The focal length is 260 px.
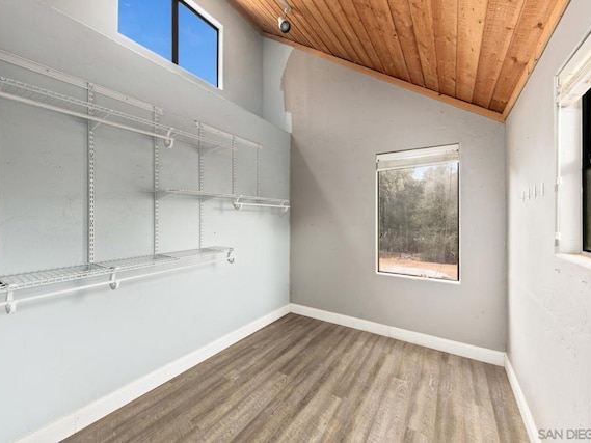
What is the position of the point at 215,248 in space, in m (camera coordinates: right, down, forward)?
(-0.77, 0.26, 2.56)

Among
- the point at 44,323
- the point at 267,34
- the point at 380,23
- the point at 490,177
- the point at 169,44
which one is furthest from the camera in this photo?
the point at 267,34

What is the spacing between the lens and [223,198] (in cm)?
268

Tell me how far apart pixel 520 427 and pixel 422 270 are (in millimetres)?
1408

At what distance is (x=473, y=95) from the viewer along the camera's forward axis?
2.29 meters

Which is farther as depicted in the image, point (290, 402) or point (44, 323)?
point (290, 402)

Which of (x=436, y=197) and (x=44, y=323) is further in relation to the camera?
(x=436, y=197)

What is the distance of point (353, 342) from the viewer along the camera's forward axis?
279cm

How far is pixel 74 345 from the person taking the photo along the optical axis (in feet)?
5.47

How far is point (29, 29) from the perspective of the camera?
1508 millimetres

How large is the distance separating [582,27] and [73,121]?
2603mm

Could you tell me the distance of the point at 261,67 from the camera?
3919mm

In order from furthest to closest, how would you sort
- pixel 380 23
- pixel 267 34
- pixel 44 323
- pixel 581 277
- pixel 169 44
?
pixel 267 34 > pixel 169 44 > pixel 380 23 > pixel 44 323 > pixel 581 277

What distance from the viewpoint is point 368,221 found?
306cm

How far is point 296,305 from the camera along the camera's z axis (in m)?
3.60

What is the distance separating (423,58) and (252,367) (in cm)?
301

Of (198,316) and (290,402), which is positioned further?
(198,316)

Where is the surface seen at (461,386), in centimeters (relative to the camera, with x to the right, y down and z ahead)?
(134, 133, 205)

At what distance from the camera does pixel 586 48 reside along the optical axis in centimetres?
97

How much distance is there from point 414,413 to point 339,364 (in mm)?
744

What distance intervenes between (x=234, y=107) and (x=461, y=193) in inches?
98.3

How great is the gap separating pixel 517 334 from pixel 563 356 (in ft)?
3.12

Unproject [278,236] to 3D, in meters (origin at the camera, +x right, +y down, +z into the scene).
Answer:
(-0.21, 0.19, 3.47)
